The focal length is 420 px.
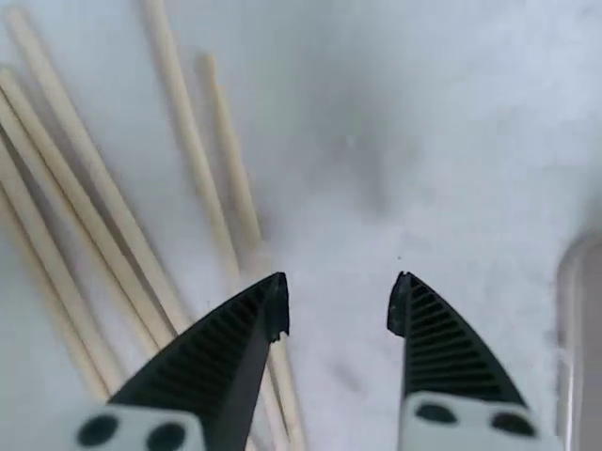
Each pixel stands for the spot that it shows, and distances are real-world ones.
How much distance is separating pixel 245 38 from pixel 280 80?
18 mm

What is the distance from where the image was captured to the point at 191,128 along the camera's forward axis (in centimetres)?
14.6

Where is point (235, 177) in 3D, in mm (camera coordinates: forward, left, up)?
(150, 26, 17)

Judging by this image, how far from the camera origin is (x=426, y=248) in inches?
6.49

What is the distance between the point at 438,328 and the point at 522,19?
127 mm

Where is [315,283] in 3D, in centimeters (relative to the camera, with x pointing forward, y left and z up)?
(16.0, -0.2, -2.2)

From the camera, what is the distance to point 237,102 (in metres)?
0.147

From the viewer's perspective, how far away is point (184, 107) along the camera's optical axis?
14.4 centimetres

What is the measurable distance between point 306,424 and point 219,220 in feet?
0.284

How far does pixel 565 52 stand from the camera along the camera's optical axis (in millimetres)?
164

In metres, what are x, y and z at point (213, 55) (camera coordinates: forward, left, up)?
(0.144, 0.033, 0.057)

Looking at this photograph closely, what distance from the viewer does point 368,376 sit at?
16.8 cm

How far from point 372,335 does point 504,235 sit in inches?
2.59

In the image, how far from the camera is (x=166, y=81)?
14.3 centimetres

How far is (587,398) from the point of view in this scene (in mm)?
180

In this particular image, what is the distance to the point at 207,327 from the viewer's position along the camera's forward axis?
0.348 ft

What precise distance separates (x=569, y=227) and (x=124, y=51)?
0.179 meters
